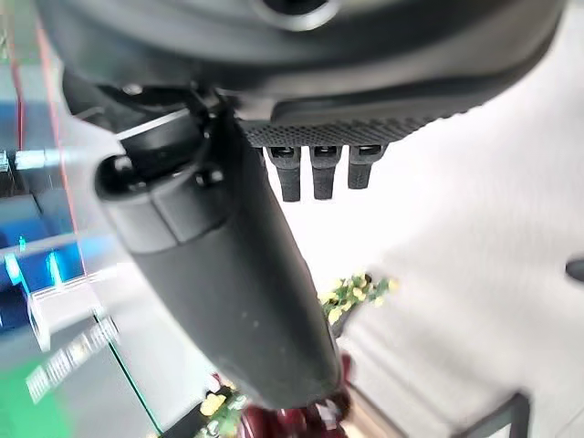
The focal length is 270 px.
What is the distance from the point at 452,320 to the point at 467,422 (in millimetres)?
308

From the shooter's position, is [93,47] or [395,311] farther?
[395,311]

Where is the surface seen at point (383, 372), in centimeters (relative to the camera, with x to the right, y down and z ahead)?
(28.8, 45.7, 86.6)

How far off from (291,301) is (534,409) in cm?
88.6

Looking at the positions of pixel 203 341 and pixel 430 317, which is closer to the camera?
pixel 203 341

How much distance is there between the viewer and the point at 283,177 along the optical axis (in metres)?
0.149

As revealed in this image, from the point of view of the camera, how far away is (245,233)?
0.208ft

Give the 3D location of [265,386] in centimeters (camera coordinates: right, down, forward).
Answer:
(-0.9, 5.2, 9.0)

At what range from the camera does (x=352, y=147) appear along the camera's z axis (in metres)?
0.127

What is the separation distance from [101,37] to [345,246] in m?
0.810

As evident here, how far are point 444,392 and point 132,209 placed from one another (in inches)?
37.62

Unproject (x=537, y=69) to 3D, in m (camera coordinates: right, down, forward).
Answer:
(0.433, -0.278, 0.479)

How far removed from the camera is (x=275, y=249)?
0.238 feet

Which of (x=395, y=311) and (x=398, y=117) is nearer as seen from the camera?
(x=398, y=117)

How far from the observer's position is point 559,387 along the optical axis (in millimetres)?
588

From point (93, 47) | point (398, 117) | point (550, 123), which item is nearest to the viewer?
point (93, 47)

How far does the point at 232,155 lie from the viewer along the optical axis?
0.060m

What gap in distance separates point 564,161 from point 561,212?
9.3cm

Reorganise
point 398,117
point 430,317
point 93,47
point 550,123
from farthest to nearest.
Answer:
point 430,317 > point 550,123 > point 398,117 > point 93,47

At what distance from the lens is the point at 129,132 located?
0.054 metres

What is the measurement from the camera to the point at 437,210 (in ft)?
2.112

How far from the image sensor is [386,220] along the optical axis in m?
0.725

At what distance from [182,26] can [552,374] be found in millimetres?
876
